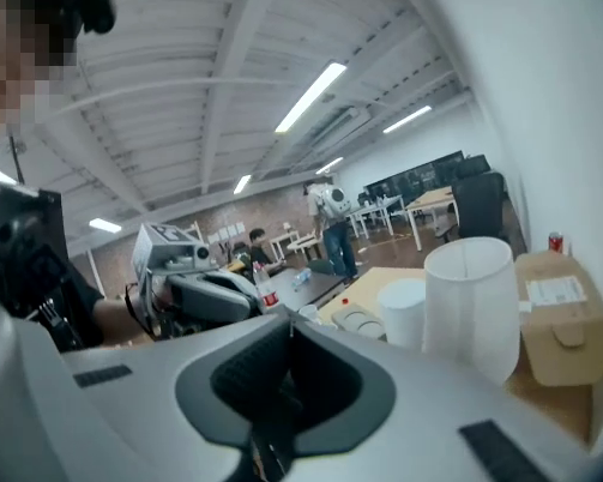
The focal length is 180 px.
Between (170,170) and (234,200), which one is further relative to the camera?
(234,200)

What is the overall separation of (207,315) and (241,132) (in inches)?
137.31

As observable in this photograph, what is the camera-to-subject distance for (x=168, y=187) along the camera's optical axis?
132.66 inches

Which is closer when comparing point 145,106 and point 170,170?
point 145,106

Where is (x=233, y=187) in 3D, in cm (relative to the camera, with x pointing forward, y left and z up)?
(435.7, 177.5, 137.4)

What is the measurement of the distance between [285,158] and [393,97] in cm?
290.9

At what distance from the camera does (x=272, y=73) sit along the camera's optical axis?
169.8 cm

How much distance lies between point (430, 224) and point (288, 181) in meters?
3.754

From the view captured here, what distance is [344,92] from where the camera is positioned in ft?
6.953

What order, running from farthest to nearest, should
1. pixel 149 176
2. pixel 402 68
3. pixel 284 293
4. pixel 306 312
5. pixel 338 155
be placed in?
pixel 338 155
pixel 149 176
pixel 402 68
pixel 284 293
pixel 306 312

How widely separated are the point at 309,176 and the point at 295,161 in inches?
23.81

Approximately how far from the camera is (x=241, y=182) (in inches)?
153.67

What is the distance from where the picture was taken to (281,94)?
2.218m

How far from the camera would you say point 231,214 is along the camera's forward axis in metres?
4.444

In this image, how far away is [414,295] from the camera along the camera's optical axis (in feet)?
1.276

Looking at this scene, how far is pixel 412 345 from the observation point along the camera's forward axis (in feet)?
1.252

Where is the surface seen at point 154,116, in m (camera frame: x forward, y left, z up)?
(1.588, 1.908, 1.578)

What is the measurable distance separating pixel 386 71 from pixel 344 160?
2698mm

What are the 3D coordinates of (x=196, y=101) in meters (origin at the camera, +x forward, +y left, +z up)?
(1.728, 1.369, 1.807)

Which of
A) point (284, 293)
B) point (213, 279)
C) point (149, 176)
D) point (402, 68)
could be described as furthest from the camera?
point (149, 176)

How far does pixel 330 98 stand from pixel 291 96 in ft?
2.814

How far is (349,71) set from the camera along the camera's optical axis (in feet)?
6.020

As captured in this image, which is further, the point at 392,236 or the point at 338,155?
the point at 338,155
